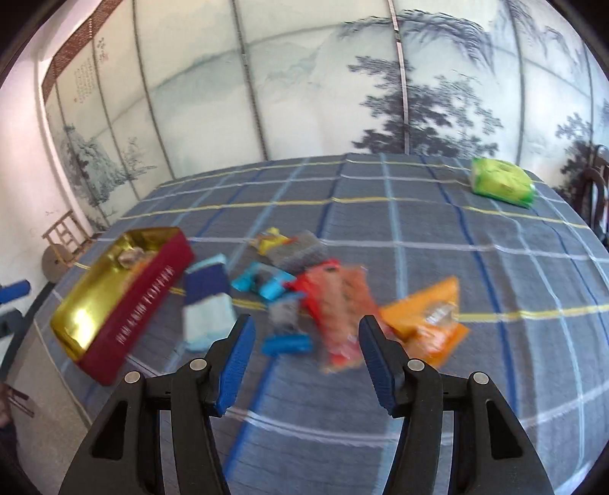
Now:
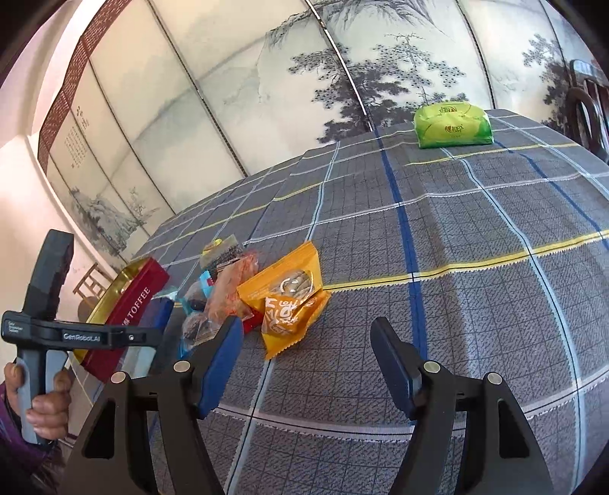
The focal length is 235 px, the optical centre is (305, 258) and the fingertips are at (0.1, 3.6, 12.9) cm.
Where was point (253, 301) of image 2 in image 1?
[400, 327]
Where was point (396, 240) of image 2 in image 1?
[480, 281]
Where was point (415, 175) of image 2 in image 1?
[479, 223]
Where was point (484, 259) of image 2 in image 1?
[538, 311]
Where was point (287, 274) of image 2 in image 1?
[435, 304]
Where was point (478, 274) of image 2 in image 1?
[536, 323]
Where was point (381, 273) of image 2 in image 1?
[477, 310]
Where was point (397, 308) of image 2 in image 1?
[491, 341]
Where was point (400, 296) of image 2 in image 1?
[492, 331]
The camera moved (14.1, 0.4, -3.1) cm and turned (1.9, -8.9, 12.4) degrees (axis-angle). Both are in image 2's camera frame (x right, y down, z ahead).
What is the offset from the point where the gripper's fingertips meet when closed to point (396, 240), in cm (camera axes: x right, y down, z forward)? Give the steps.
Same point in image 1: (480, 281)
Lens distortion: too large to triangulate
Estimated depth ≈ 20.3 cm
Right of the camera ≈ 8.3 cm
Down from the camera ≈ -1.7 cm
Offset = (right, down, depth) − fingertips = (8.3, -1.7, 20.3) − (0.1, 3.6, 12.9) = (8.2, -5.3, 7.4) cm
Between the fingers? no
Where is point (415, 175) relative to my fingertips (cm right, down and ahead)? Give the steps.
Same point in image 1: (479, 223)
Lens distortion: too large to triangulate
Estimated depth ≈ 27.5 cm
Right of the camera ≈ 14.7 cm
Down from the camera ≈ -11.1 cm
Offset = (right, down, depth) − fingertips = (14.7, -11.1, 27.5) − (0.1, 3.6, 12.9) = (14.6, -14.7, 14.6) cm
Between the fingers? no
